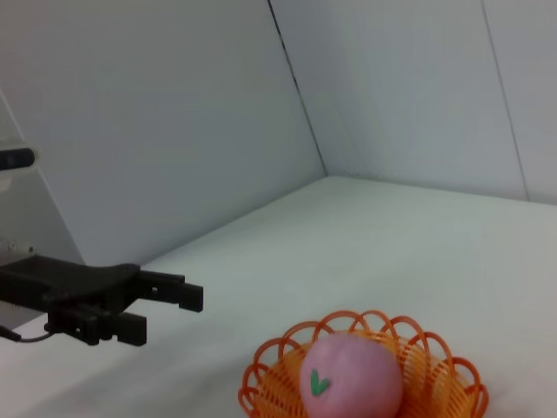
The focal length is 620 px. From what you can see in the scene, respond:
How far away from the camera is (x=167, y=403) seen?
1.667ft

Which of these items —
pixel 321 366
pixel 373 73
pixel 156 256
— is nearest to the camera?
pixel 321 366

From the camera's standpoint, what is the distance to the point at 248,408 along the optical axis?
399 millimetres

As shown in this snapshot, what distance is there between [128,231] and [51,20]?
28.5cm

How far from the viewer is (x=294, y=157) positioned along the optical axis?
0.938m

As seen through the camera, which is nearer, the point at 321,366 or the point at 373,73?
the point at 321,366

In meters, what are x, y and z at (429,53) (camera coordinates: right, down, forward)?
(0.158, -0.163, 0.652)

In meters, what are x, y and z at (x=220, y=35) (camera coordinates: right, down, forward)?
(-0.080, -0.238, 0.848)

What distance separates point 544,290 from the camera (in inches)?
18.56

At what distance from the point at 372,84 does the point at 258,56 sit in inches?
7.69

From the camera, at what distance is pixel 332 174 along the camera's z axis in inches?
37.64

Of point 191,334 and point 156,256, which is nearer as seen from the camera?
point 191,334

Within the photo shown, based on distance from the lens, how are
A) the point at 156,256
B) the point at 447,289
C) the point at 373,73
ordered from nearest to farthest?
1. the point at 447,289
2. the point at 373,73
3. the point at 156,256

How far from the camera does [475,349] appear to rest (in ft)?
1.427

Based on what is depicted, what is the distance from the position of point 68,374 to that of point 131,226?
27.0 centimetres

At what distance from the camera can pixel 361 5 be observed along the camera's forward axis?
0.712 meters

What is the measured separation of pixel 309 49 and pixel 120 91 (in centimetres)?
25.9

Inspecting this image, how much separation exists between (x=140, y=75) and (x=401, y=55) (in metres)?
0.338

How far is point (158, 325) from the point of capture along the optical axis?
25.89 inches

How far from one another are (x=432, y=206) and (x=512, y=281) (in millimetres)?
208

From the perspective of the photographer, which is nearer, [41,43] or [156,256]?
[41,43]

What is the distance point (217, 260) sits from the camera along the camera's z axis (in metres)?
0.782

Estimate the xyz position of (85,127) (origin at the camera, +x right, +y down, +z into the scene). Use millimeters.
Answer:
(-248, -105, 796)
